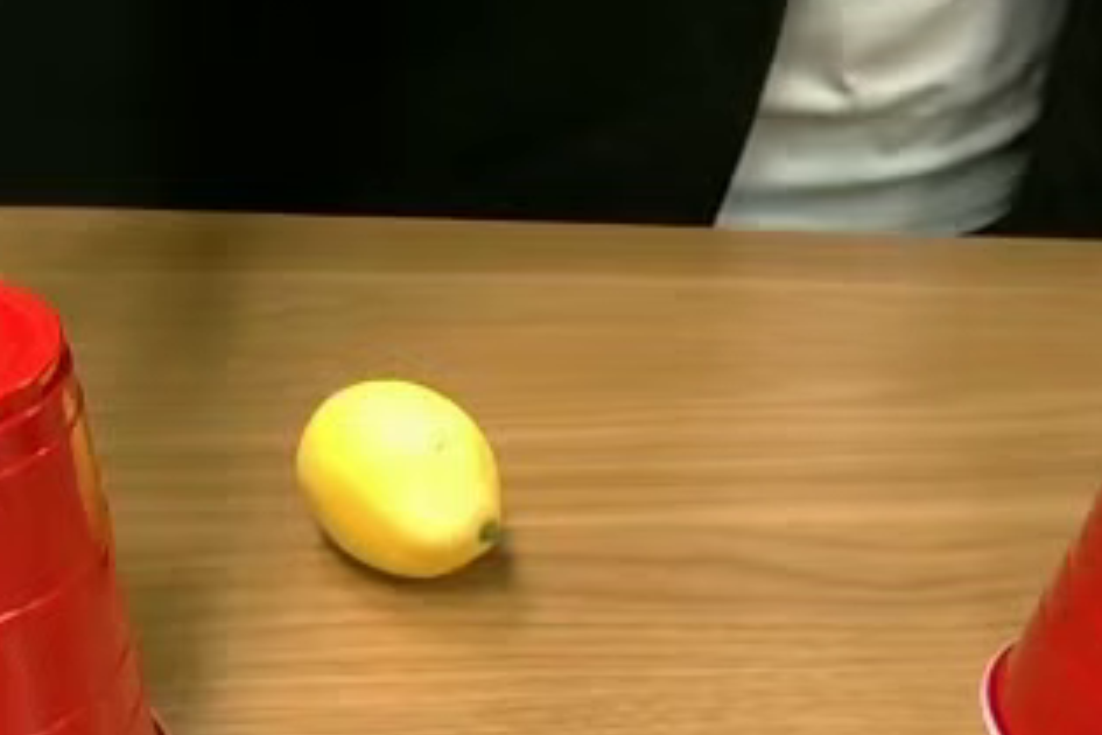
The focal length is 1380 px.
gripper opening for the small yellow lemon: 5.5 cm.
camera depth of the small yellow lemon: 36.2 cm.
